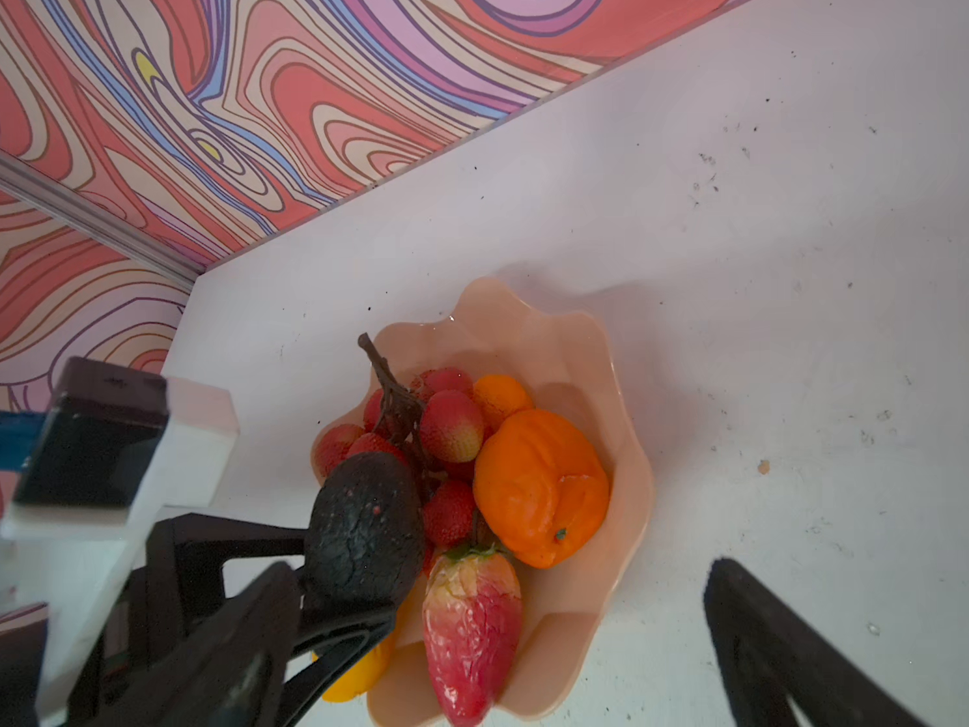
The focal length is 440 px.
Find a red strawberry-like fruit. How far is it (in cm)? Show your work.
Location: (470, 611)
Endpoints: (424, 642), (520, 635)
Size in the image = sqrt((520 - 424)^2 + (642 - 635)^2) = 96 px
Physical size: about 4.8 cm
Depth = focal length * physical size / size in the image = 440 * 4.8 / 96 = 22.0 cm
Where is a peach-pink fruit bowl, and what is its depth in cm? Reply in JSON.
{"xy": [496, 337], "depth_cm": 33.3}
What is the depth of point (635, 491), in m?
0.22
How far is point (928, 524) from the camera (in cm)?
20.7
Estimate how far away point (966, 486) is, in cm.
20.6
